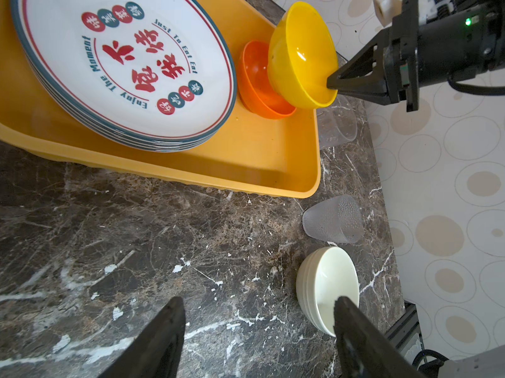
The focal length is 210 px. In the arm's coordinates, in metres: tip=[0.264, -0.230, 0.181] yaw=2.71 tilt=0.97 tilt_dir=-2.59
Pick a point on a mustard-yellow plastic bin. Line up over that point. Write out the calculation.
Mustard-yellow plastic bin: at (260, 155)
Spot straight below the gripper: (153, 281)
Offset right in the picture ≈ 0.141 m
Offset up in the picture ≈ 0.173 m
Picture right, in the arm's axes = (cos(yaw), sin(yaw)) = (cos(2.71), sin(2.71)) = (-0.908, 0.418)
Picture up, in the arm's axes = (-sin(yaw), cos(yaw)) = (-0.418, -0.908)
Move = offset right × picture right + offset up × picture up = 0.141 × (-0.908, 0.418) + 0.173 × (-0.418, -0.908) = (-0.200, -0.098) m
Goal = tip + move = (0.264, -0.230) + (-0.200, -0.098) = (0.064, -0.328) m
Distance to move = √((-0.200)² + (-0.098)²) = 0.223 m
Lined up to begin with (within 0.02 m)? 0.223 ≥ 0.02, so no
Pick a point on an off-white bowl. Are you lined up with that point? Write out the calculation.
Off-white bowl: at (326, 280)
Spot straight below the gripper: (153, 281)
Offset right in the picture ≈ 0.271 m
Offset up in the picture ≈ -0.015 m
Picture right, in the arm's axes = (cos(yaw), sin(yaw)) = (cos(2.71), sin(2.71)) = (-0.908, 0.418)
Picture up, in the arm's axes = (-sin(yaw), cos(yaw)) = (-0.418, -0.908)
Move = offset right × picture right + offset up × picture up = 0.271 × (-0.908, 0.418) + (-0.015) × (-0.418, -0.908) = (-0.240, 0.127) m
Goal = tip + move = (0.264, -0.230) + (-0.240, 0.127) = (0.024, -0.103) m
Distance to move = √((-0.240)² + 0.127²) = 0.272 m
Lined up (within 0.02 m)? 0.272 ≥ 0.02, so no
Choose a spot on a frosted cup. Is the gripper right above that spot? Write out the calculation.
Frosted cup: at (332, 222)
Spot straight below the gripper: (153, 281)
Offset right in the picture ≈ 0.229 m
Offset up in the picture ≈ 0.068 m
Picture right, in the arm's axes = (cos(yaw), sin(yaw)) = (cos(2.71), sin(2.71)) = (-0.908, 0.418)
Picture up, in the arm's axes = (-sin(yaw), cos(yaw)) = (-0.418, -0.908)
Move = offset right × picture right + offset up × picture up = 0.229 × (-0.908, 0.418) + 0.068 × (-0.418, -0.908) = (-0.236, 0.034) m
Goal = tip + move = (0.264, -0.230) + (-0.236, 0.034) = (0.028, -0.196) m
Distance to move = √((-0.236)² + 0.034²) = 0.238 m
Lined up (within 0.02 m)? 0.238 ≥ 0.02, so no
